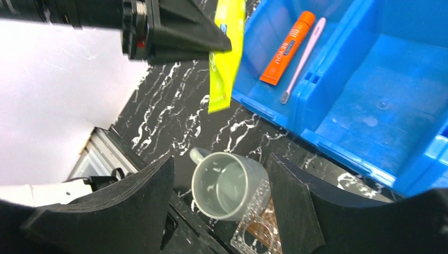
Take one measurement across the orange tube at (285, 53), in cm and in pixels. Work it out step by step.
Physical size ≈ 15.2 cm
Edges: (267, 82), (312, 13)
Apparent size = √((312 − 267)² + (82 − 13)²) = 82 px
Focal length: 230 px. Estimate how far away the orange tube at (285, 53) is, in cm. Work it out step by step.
Depth = focal length × physical size ÷ apparent size = 230 × 15.2 ÷ 82 = 42.6 cm
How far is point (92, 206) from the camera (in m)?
0.067
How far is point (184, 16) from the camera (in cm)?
20.5
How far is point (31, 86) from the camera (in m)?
0.527
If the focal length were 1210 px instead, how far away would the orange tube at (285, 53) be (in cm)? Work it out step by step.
Depth = focal length × physical size ÷ apparent size = 1210 × 15.2 ÷ 82 = 224.3 cm
